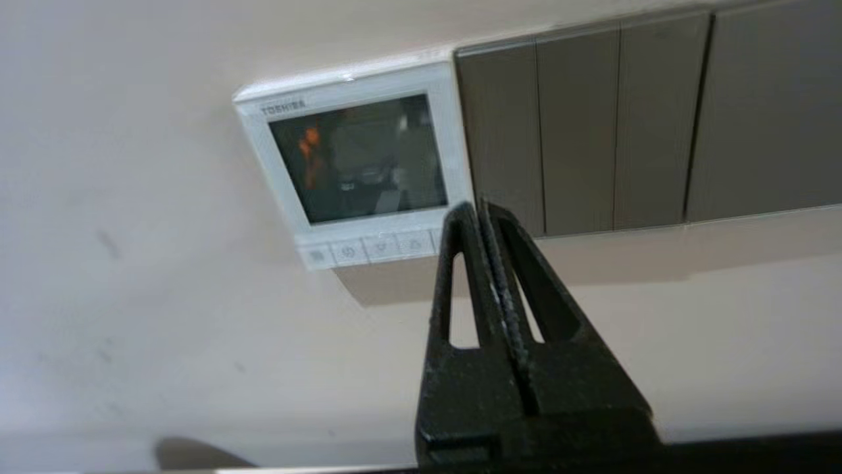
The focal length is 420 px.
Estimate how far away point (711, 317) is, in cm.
23.6
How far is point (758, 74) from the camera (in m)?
0.148
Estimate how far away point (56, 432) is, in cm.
38.8
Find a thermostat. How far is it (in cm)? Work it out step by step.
Location: (355, 127)
Edges: (268, 182), (465, 147)
Span in the image = sqrt((465 - 268)^2 + (182 - 147)^2) = 200 px
Real span ≈ 8.8 cm
Depth = focal length * real span / span in the image = 420 * 8.8 / 200 = 18.5 cm
